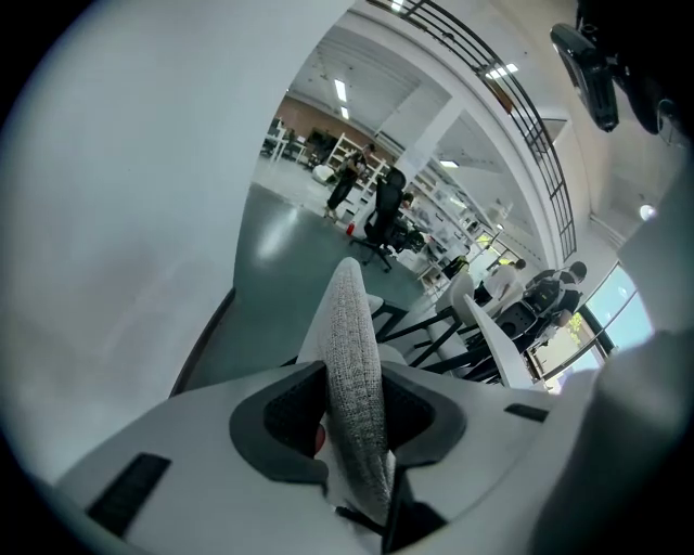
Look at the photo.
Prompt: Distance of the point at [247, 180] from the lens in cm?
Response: 45cm.

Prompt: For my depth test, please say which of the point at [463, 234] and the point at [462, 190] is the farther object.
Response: The point at [463, 234].

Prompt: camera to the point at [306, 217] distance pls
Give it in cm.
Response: 214cm.

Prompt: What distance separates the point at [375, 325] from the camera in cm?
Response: 137cm.

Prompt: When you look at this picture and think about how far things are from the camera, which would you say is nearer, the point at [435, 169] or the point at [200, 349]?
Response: The point at [200, 349].

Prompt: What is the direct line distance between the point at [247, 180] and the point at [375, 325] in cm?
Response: 131cm.

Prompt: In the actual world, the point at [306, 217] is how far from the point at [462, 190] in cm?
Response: 235cm.

